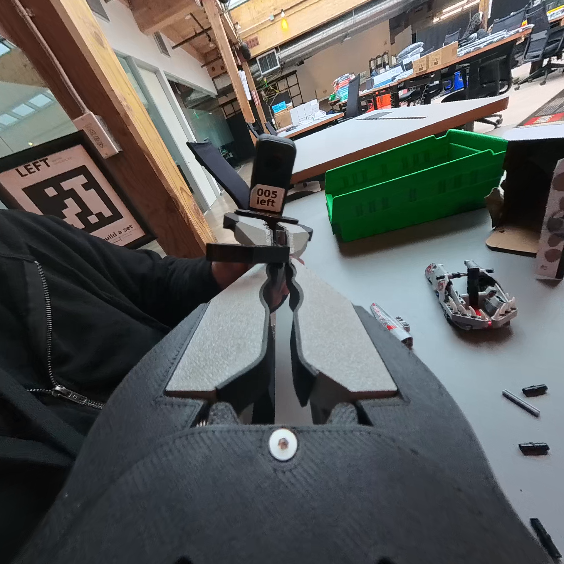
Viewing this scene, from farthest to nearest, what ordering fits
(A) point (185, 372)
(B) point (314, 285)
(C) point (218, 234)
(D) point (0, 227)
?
1. (C) point (218, 234)
2. (D) point (0, 227)
3. (B) point (314, 285)
4. (A) point (185, 372)

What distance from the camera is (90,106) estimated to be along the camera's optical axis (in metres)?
0.737

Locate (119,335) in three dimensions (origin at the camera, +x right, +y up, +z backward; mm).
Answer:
(-203, -67, -296)

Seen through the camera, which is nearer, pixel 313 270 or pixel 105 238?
pixel 313 270

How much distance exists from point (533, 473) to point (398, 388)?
20.1 cm

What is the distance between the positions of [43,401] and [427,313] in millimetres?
412

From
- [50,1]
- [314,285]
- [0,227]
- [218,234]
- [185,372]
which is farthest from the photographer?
[218,234]

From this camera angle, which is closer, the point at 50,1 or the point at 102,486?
the point at 102,486

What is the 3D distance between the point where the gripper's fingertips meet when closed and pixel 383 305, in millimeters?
230

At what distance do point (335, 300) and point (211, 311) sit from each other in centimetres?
5.0

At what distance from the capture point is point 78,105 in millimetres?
721

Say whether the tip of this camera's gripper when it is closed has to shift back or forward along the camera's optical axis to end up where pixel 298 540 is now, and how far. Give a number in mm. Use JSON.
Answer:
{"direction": "back", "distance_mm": 115}

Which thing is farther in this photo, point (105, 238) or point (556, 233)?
point (105, 238)

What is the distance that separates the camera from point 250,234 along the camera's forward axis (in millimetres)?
178

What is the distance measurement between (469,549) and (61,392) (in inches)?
12.34

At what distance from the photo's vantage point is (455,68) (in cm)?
258.8

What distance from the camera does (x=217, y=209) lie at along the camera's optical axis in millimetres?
4509

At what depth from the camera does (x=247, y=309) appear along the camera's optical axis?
0.306ft

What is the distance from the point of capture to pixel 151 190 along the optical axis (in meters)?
0.880

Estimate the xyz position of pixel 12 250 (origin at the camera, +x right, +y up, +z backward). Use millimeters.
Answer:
(-305, 36, -268)

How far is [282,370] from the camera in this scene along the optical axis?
0.978 ft

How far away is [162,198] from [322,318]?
3.251 ft

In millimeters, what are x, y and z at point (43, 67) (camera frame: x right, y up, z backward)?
(-690, 620, -683)

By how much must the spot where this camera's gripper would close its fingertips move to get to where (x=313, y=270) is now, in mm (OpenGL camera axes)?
(62, 8, -303)

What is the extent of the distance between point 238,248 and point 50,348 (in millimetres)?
272

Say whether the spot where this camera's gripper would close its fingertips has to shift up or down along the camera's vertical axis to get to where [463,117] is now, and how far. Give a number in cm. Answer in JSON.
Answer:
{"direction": "up", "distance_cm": 48.6}

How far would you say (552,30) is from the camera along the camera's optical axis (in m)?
3.375
